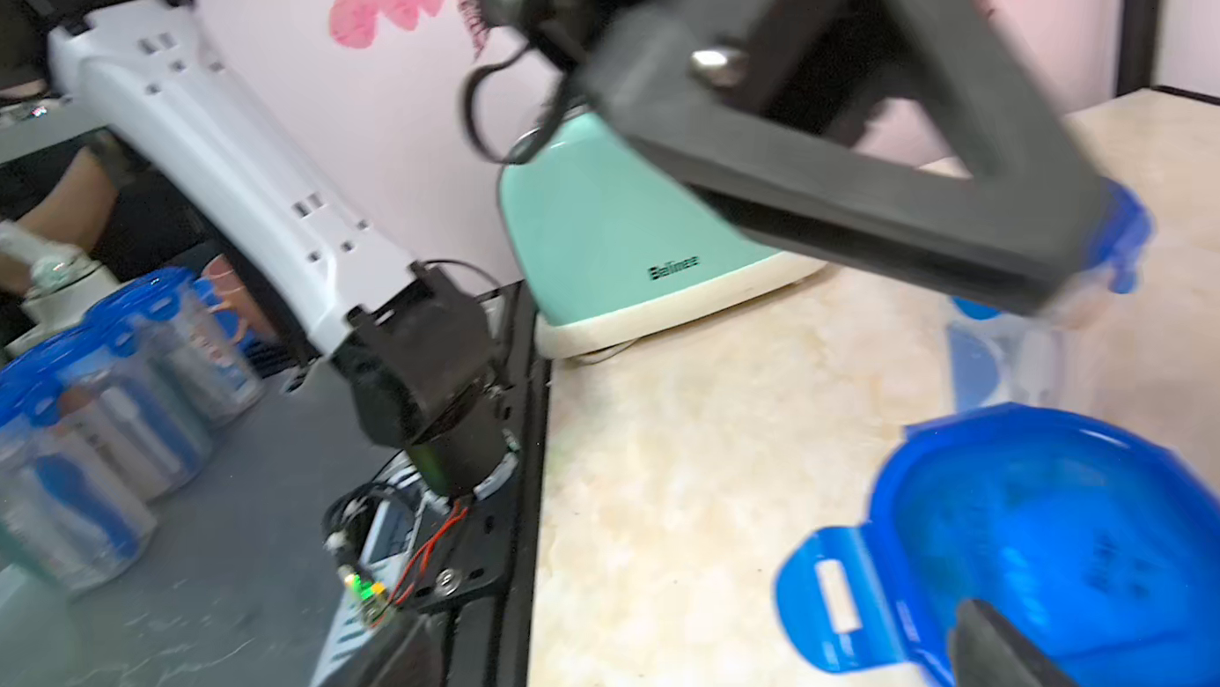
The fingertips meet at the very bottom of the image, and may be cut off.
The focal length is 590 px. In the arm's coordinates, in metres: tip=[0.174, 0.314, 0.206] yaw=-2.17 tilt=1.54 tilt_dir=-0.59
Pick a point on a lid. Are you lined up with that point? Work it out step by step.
Lid: at (1039, 513)
Going straight down, the gripper lands: below the image
Error right in the image ≈ 0.078 m
Error up in the image ≈ 0.050 m
Image right, in the arm's axes = (cos(yaw), sin(yaw)) = (cos(-2.17), sin(-2.17)) = (-0.564, -0.826)
Image up, in the arm's axes = (-sin(yaw), cos(yaw)) = (0.826, -0.564)
Move = error right × image right + error up × image up = 0.078 × (-0.564, -0.826) + 0.050 × (0.826, -0.564) = (-0.003, -0.093) m
New position = tip + move = (0.174, 0.314) + (-0.003, -0.093) = (0.171, 0.221) m
Distance to move = √((-0.003)² + (-0.093)²) = 0.093 m
Lined up (within 0.02 m)? 0.093 ≥ 0.02, so no
